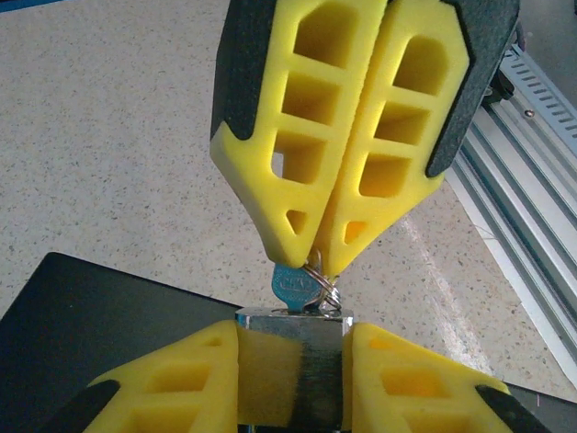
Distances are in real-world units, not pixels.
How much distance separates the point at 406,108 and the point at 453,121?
11 mm

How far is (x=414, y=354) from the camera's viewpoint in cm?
7.3

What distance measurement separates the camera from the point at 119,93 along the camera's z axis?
42.4 cm

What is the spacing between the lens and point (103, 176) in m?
0.368

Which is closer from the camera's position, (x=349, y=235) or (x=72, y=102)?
(x=349, y=235)

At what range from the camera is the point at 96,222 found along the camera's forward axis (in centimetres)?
34.3

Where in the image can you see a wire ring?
(320, 283)

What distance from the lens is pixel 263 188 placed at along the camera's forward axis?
0.075 meters

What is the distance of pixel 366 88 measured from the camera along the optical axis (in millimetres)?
73

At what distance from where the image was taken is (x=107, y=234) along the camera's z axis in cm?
33.6

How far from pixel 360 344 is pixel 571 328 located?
1.015 feet

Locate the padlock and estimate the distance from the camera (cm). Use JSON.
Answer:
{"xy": [292, 319], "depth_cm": 8.5}

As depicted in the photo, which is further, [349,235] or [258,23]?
[349,235]

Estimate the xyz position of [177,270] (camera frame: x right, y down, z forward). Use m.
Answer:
(-0.098, 0.048, 0.317)

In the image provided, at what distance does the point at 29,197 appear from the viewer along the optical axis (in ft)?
1.178

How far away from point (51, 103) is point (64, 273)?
15.06 inches

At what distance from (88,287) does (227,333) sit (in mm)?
72

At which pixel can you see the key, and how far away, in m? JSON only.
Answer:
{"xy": [291, 285], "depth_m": 0.090}

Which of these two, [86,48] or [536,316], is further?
[86,48]

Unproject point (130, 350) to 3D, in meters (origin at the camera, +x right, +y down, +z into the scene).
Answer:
(-0.052, 0.044, 0.117)
